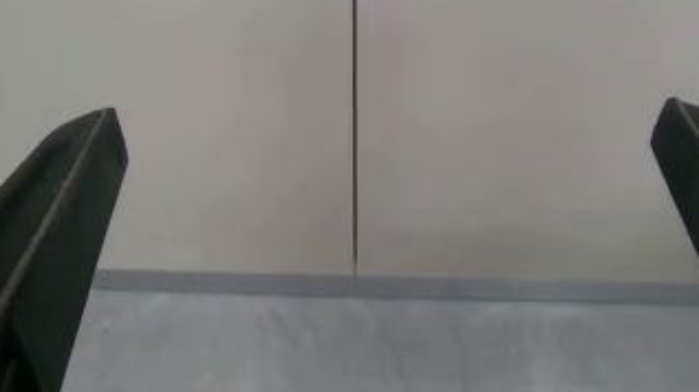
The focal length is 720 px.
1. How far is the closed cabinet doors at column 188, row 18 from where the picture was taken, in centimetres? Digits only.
53.4
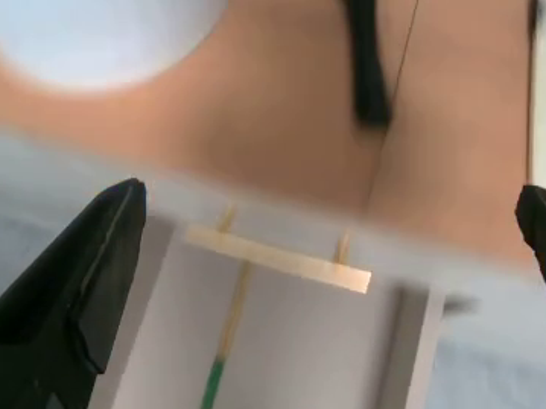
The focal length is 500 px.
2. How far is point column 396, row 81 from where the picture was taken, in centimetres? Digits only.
29.5
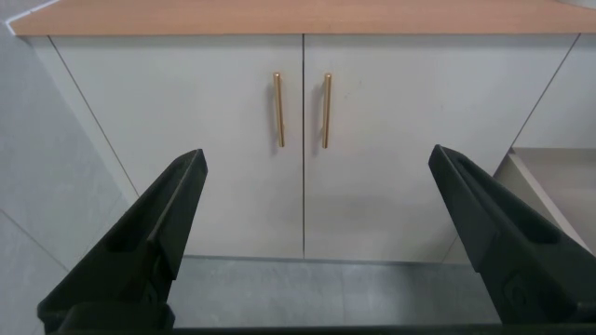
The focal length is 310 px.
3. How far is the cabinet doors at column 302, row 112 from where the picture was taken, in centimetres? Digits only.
53.6
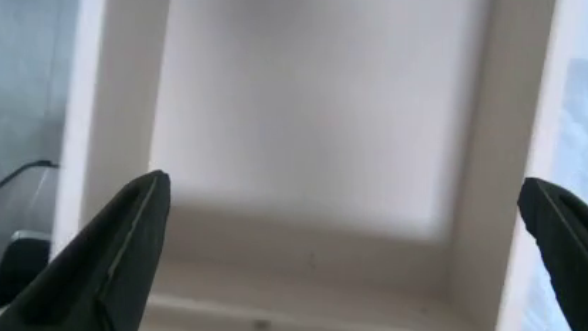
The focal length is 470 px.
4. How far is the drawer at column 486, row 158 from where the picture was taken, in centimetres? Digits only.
41.1
